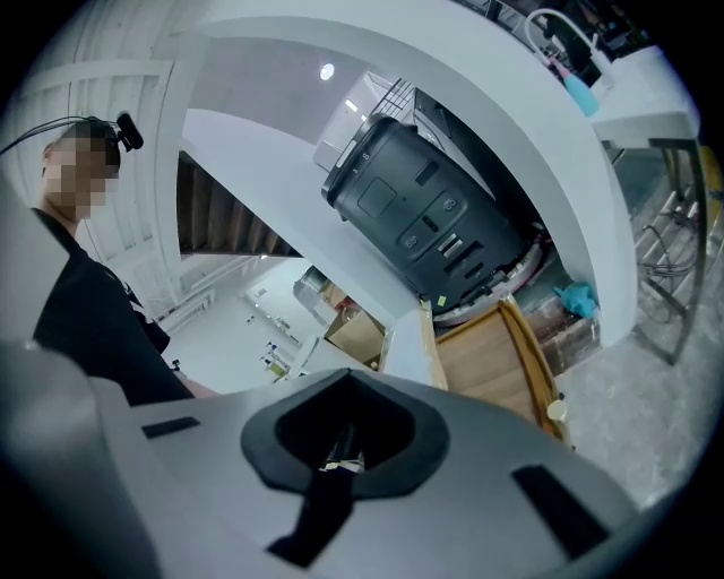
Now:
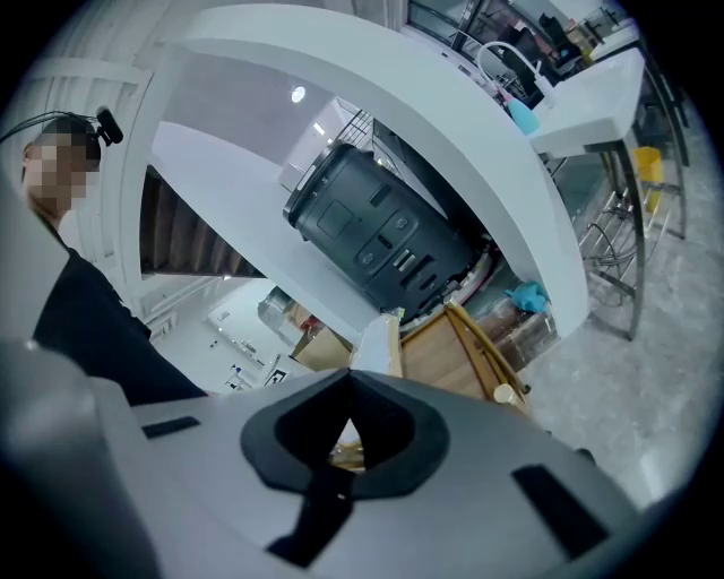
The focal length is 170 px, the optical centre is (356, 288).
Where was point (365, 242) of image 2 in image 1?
[409, 224]
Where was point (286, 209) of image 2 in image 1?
[325, 188]
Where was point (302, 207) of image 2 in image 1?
[341, 185]
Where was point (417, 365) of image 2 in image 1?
[464, 364]
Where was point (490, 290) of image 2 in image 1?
[538, 285]
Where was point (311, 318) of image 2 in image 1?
[346, 299]
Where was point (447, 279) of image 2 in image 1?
[494, 269]
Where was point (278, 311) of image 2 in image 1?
[314, 291]
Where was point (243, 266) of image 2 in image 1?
[280, 245]
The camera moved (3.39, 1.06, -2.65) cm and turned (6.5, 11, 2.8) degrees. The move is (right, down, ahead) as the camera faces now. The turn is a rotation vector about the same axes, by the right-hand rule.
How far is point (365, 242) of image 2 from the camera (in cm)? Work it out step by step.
Same point in image 1: (409, 224)
Lens distortion: small
With the camera's turn undone = (409, 224) rotated by (-6.5, -11, -2.8) degrees = (371, 246)
Parallax in x = 371 - 365 = 6 px, too small to triangulate
Depth ≈ 79.0 cm
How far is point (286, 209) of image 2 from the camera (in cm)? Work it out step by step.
Same point in image 1: (325, 188)
Lens distortion: too large to triangulate
Depth ≈ 76.5 cm
